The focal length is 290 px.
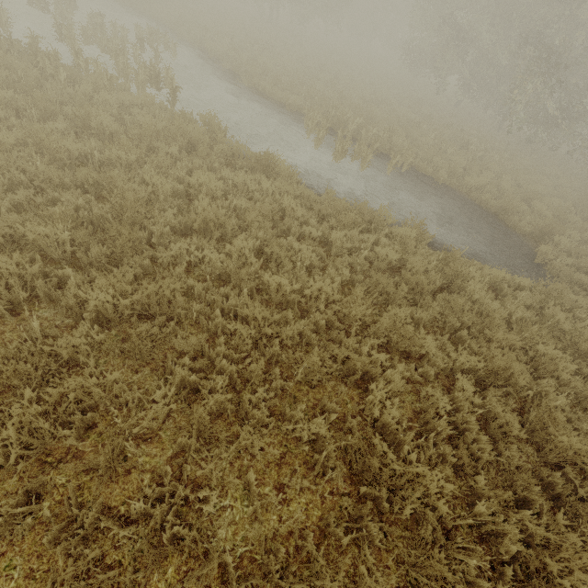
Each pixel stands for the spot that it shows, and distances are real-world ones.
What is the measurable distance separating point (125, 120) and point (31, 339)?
638 cm

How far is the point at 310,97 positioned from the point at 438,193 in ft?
25.7

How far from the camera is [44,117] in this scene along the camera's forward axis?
22.1 ft

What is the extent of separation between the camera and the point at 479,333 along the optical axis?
5.66 meters

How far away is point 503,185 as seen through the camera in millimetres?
11672

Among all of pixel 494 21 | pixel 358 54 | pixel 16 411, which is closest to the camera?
pixel 16 411

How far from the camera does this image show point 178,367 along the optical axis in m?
3.62

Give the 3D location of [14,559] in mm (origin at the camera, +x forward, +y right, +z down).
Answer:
(2387, -2271, 2159)

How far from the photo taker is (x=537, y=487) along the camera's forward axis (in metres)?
3.68

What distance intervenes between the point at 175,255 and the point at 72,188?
2.15 meters

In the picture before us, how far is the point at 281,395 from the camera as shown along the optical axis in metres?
3.93

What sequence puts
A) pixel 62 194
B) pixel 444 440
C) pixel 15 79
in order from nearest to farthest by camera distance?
pixel 444 440, pixel 62 194, pixel 15 79

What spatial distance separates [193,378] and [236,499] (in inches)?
52.4

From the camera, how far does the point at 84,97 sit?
23.9ft

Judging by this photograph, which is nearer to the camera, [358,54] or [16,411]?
[16,411]

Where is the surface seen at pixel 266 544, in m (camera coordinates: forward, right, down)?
(2.82, -0.26, 2.40)

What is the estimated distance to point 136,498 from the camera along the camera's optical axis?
257 centimetres

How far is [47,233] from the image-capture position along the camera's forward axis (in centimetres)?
400

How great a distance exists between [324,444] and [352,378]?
100cm

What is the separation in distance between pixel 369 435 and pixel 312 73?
20028 mm

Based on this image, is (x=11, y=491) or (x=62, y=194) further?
(x=62, y=194)

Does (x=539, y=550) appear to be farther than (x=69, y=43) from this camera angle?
No

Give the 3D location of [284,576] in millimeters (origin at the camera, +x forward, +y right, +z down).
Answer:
(2525, -83, 2427)
